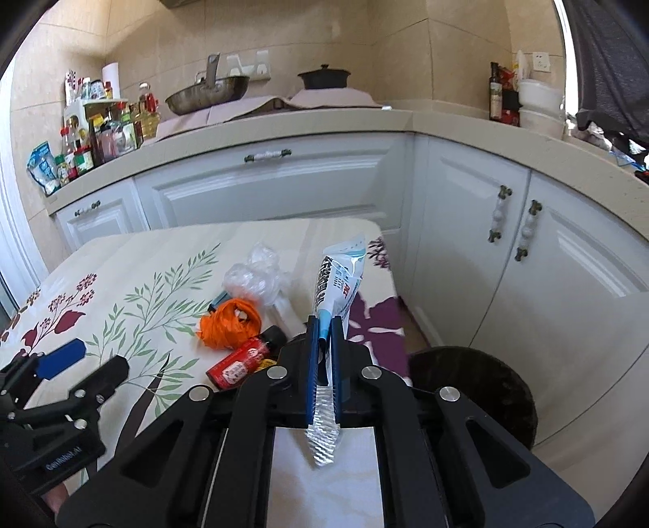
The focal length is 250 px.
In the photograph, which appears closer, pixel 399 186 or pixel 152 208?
pixel 152 208

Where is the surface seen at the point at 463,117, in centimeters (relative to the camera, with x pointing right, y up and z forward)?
(28.3, 29.8, 39.5)

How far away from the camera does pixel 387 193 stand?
2.350 ft

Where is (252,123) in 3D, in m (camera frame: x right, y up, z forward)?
(-0.172, 0.329, 0.512)

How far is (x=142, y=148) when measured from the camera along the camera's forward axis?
462mm

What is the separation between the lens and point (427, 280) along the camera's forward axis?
0.74 m

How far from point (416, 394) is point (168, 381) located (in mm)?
199

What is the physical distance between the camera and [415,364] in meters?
0.37

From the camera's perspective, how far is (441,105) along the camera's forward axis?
62.8 centimetres

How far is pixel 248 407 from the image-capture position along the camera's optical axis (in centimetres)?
6.0

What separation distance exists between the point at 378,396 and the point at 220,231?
39.4 centimetres

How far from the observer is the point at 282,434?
137mm

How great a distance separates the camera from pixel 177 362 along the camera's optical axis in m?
0.18

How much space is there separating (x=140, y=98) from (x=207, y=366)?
40.61 inches

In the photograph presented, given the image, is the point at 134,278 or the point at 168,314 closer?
the point at 168,314

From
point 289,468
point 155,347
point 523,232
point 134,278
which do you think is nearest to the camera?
point 289,468

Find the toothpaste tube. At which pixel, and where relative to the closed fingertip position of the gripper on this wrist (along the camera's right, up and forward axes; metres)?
[339,280], offset (0.007, 0.025, 0.026)

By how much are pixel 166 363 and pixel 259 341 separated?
3.96 inches
